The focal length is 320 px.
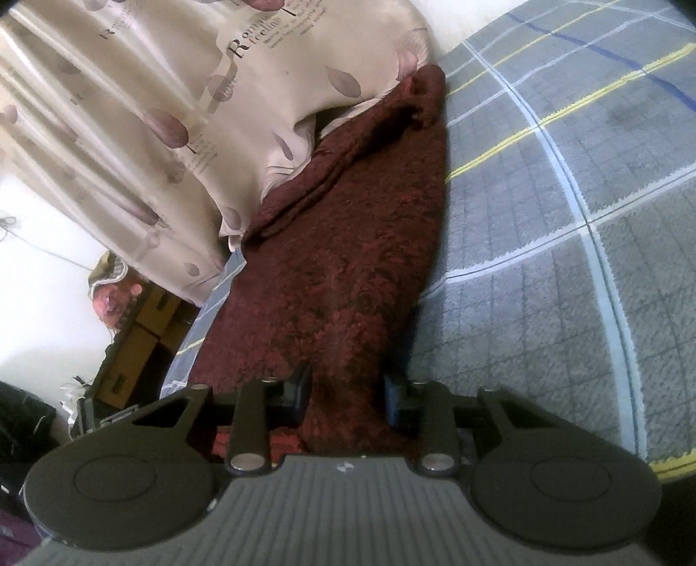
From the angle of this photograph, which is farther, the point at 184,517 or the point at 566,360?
the point at 566,360

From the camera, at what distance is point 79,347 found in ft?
4.240

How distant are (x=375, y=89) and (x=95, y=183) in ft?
3.393

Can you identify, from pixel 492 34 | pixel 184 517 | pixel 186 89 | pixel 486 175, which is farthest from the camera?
pixel 186 89

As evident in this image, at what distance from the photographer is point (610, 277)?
0.090 metres

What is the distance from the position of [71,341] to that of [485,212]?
6.271 feet

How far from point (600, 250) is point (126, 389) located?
151.1 centimetres

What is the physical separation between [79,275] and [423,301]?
6.309ft

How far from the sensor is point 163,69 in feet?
1.899

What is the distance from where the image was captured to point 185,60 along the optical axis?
566mm

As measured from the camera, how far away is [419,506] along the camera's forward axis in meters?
0.044

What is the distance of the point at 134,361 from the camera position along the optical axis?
45.83 inches

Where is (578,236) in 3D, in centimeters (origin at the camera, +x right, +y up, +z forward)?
(10.2, 2.4, 11.1)

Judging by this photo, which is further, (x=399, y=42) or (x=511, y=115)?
(x=399, y=42)

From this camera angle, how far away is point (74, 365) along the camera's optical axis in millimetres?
1249

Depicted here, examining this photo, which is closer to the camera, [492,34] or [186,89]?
[492,34]

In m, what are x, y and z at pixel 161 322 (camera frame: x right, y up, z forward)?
(-0.789, -0.136, 1.253)

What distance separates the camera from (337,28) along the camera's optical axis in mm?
468

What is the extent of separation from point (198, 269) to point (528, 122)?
1.316 meters

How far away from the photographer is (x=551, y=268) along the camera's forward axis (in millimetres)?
116

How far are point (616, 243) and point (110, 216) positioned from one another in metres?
1.546

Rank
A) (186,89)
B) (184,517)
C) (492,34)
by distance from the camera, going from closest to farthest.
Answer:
(184,517) → (492,34) → (186,89)

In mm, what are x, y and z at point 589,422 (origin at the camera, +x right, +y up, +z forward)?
(76, -41, 72)
